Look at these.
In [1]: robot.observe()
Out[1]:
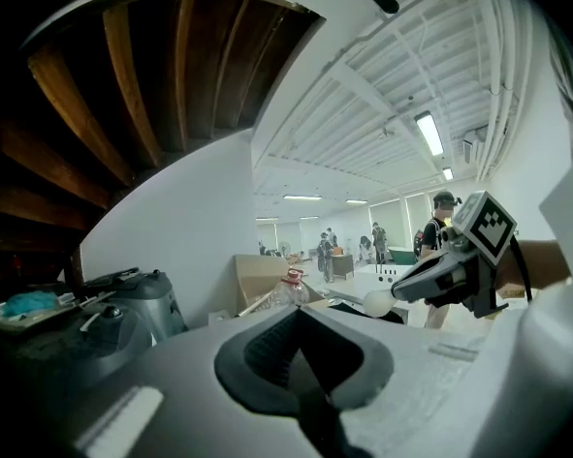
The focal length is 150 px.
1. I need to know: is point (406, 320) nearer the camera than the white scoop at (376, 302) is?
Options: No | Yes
No
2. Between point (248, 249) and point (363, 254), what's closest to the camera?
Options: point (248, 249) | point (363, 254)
point (248, 249)
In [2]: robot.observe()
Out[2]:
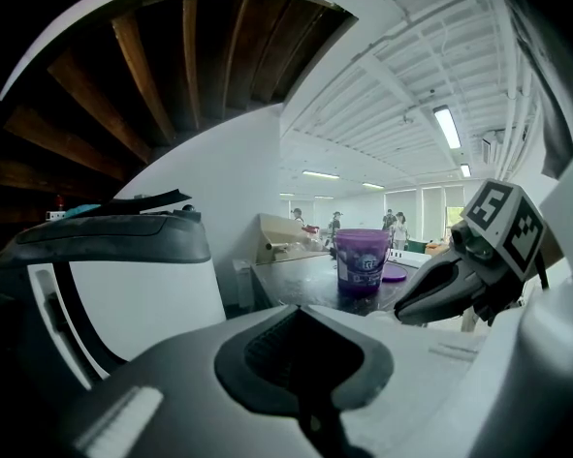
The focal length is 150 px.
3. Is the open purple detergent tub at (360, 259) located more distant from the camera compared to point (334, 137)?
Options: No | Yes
No
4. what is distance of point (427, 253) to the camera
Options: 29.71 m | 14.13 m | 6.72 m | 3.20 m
3.20 m
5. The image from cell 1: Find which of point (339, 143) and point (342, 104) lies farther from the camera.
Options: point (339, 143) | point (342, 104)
point (339, 143)
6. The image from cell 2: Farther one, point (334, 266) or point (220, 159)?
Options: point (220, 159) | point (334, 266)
point (220, 159)
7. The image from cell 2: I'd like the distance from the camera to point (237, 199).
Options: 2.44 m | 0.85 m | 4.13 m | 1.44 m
1.44 m
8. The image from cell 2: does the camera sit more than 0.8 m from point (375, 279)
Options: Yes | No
No
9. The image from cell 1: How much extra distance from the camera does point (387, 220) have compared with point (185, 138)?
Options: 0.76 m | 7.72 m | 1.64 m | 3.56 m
3.56 m
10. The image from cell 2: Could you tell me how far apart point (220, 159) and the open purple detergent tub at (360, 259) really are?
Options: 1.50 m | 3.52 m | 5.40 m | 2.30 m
1.50 m
